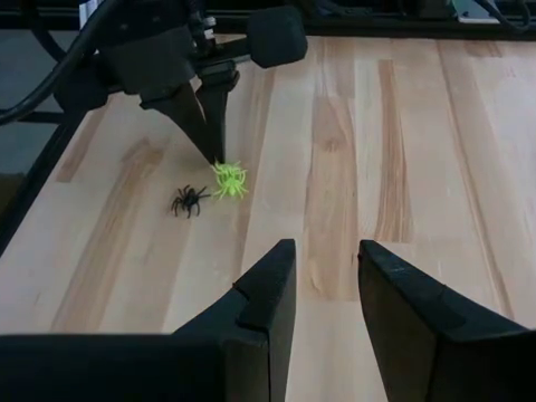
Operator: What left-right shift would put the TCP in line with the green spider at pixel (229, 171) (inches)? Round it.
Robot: left: 3
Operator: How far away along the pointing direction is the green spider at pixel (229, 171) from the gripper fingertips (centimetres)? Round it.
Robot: 21
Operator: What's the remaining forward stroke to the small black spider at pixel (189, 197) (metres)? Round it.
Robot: 0.19
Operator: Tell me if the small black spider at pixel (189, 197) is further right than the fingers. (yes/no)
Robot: No
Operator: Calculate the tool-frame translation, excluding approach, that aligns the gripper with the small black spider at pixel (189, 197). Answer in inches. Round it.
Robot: left: 4, down: 2
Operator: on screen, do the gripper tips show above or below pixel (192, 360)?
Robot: Above
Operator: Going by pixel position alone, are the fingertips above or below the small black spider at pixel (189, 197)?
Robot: Below
